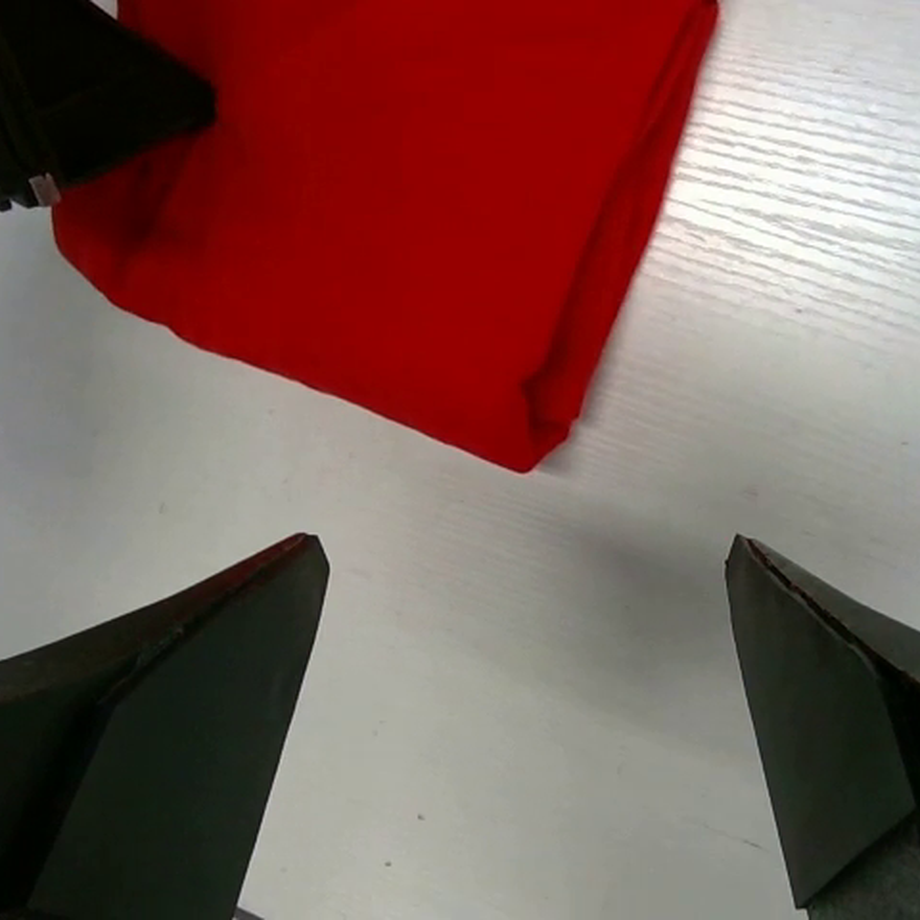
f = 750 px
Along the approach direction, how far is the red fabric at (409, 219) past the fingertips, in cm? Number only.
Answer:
16.6
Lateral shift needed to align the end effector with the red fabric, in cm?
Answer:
left by 5.0
